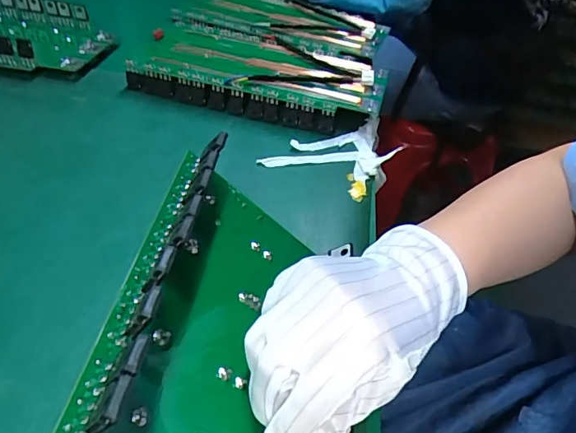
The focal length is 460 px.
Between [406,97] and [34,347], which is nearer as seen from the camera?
[34,347]

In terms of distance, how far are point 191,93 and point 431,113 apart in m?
0.606

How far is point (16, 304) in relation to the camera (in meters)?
0.326

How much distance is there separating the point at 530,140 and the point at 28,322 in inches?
61.76

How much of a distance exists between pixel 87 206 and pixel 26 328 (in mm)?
116

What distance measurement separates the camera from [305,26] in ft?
2.018

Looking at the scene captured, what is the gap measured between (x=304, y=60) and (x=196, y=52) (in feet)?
0.416

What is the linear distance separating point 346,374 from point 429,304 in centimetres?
6.8

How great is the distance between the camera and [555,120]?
146.6 cm

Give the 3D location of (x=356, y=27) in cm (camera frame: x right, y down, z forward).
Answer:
(9.5, -26.0, 62.2)

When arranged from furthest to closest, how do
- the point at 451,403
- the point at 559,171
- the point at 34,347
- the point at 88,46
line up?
the point at 88,46 → the point at 451,403 → the point at 559,171 → the point at 34,347

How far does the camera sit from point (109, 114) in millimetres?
479

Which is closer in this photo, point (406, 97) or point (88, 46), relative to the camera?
point (88, 46)

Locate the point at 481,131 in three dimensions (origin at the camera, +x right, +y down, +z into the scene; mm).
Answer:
(435, -191, 1007)

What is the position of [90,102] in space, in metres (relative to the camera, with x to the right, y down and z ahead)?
(-0.208, -0.120, 0.490)

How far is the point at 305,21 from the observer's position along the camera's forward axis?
624 mm

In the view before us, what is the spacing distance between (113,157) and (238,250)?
205mm

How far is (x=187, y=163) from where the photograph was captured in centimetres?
29.6

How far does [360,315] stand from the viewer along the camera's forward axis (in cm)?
21.9

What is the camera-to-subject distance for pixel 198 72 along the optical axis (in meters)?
0.495

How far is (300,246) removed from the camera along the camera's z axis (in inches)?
13.59

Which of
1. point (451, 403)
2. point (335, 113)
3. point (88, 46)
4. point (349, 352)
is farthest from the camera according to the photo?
point (88, 46)

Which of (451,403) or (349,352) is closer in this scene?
(349,352)
